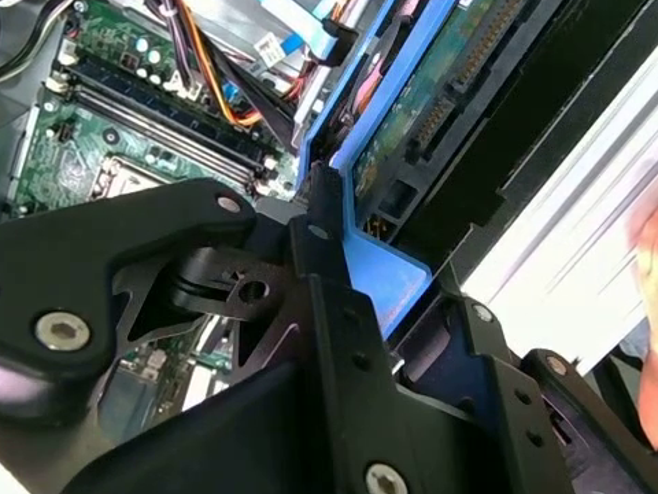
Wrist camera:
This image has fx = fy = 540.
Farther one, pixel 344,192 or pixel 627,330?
pixel 627,330
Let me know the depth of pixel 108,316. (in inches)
around 2.8 in
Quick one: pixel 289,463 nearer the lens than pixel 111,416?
yep
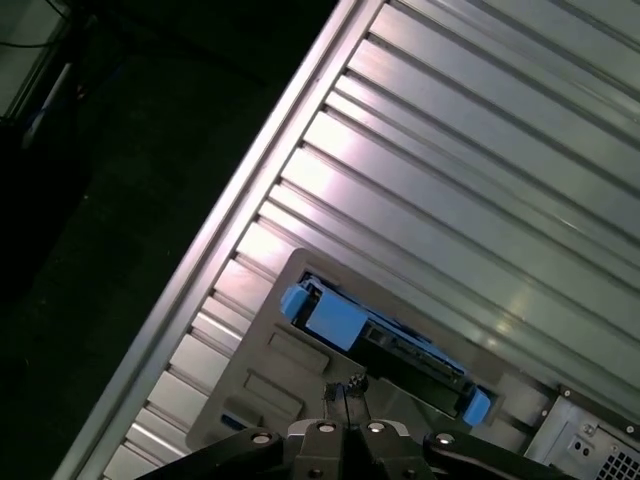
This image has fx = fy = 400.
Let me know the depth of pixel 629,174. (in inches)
around 14.1 in
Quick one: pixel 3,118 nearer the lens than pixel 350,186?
nope
